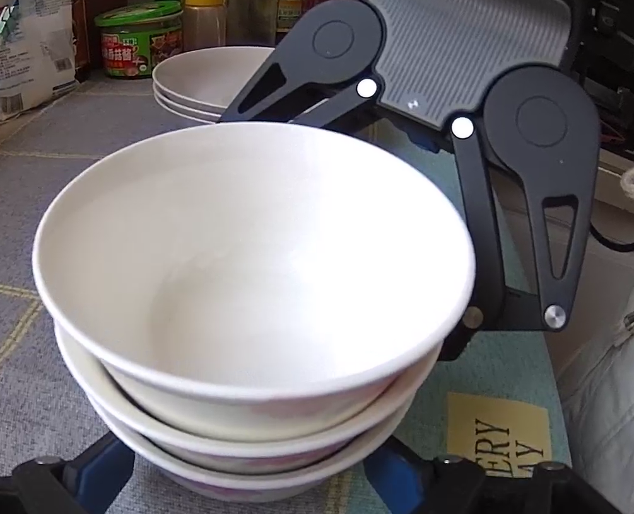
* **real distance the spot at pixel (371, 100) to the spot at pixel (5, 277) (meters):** 0.200
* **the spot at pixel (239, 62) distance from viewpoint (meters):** 0.412
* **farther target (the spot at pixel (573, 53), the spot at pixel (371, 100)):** spot at pixel (371, 100)
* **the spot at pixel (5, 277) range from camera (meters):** 0.209
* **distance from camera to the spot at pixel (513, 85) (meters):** 0.141
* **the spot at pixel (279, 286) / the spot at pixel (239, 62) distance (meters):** 0.329
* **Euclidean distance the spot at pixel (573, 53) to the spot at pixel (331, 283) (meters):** 0.117
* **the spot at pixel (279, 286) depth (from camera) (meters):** 0.154
